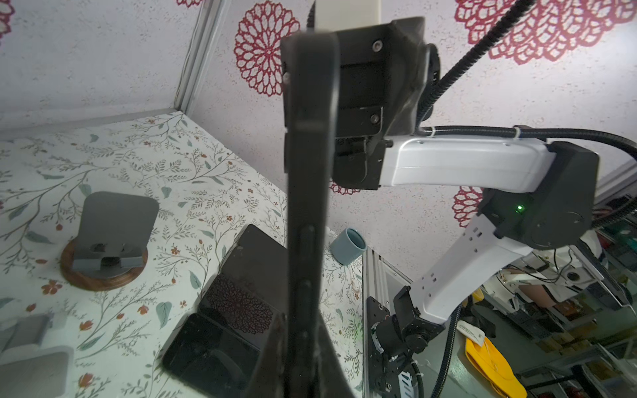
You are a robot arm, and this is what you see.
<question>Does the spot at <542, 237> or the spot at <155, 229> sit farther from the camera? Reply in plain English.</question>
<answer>Looks like the spot at <155, 229>.</answer>
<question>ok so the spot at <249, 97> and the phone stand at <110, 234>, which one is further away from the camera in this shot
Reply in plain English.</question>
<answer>The spot at <249, 97> is further.</answer>
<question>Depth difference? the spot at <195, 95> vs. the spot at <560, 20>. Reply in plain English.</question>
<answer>The gap is 251 mm.</answer>
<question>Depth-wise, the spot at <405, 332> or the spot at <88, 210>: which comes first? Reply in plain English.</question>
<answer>The spot at <88, 210> sits closer.</answer>
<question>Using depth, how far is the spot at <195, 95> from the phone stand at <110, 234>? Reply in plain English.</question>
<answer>568 mm or so.</answer>
